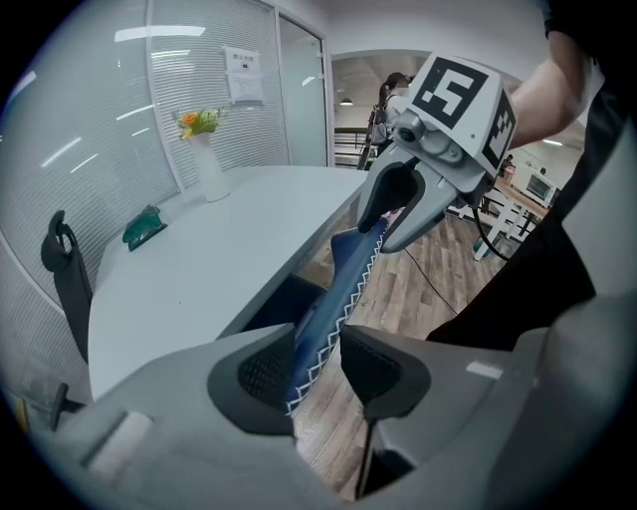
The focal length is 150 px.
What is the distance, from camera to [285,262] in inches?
8.97

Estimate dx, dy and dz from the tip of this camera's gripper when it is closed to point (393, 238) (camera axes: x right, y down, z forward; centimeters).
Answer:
(7.4, -6.8, 3.6)

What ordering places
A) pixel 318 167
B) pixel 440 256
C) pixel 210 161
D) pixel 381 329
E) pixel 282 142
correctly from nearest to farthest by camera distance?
pixel 210 161 < pixel 318 167 < pixel 381 329 < pixel 440 256 < pixel 282 142

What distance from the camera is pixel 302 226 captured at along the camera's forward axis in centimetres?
29.7

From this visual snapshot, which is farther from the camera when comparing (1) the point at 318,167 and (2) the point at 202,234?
(1) the point at 318,167

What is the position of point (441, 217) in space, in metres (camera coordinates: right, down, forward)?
(0.124, -0.034, 0.120)

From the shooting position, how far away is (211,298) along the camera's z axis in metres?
0.184

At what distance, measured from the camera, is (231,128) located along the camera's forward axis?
0.840m

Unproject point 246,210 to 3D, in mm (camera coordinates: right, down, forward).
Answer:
(-188, -113, 377)

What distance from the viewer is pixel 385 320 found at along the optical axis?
2.776 feet

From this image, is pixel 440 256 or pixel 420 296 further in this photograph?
pixel 440 256

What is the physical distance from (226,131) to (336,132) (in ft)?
6.270

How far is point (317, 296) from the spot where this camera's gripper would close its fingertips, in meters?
0.418

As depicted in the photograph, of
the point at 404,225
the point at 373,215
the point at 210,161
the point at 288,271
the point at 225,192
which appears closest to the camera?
the point at 404,225

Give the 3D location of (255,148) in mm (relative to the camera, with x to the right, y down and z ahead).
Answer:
(-524, -899, 1094)

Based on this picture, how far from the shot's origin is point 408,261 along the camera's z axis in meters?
1.170

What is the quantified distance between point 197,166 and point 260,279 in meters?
0.493

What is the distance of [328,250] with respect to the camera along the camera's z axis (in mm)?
1358

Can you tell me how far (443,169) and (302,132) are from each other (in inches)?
79.81

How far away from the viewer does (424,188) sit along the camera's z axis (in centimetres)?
11.6

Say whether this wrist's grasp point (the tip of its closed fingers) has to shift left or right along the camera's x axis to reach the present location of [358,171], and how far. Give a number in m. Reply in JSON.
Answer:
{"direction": "right", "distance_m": 0.181}

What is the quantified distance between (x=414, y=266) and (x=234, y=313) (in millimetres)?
1341

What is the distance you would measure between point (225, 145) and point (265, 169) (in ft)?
1.691

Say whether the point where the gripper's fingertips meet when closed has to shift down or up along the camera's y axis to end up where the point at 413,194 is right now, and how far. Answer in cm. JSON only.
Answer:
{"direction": "up", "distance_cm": 13.2}

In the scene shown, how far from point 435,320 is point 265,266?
1.127 metres

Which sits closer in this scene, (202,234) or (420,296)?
(202,234)

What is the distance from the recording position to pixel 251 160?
1112mm
